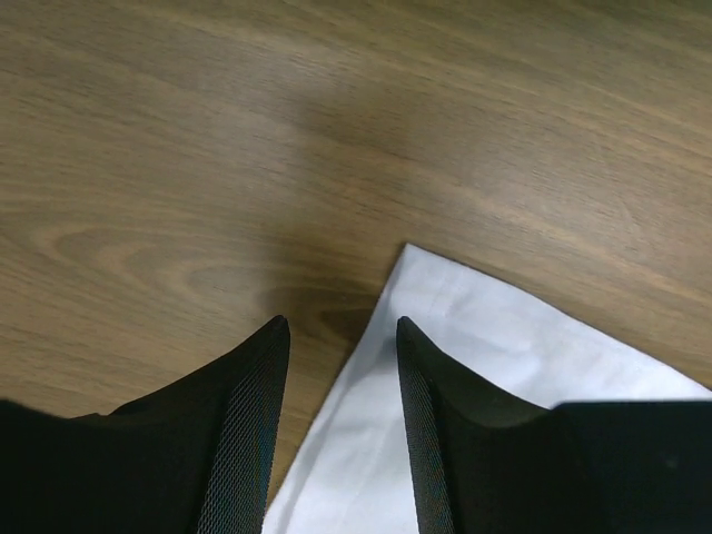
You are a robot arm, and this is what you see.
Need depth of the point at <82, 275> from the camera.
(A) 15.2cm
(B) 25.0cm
A
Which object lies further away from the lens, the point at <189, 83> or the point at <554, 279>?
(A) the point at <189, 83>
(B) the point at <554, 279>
B
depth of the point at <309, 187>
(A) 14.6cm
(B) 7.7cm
A
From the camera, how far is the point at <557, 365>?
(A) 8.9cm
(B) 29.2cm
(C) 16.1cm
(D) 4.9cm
C
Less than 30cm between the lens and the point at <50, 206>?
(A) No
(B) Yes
B
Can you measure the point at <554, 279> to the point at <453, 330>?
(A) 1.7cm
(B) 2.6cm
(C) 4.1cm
C
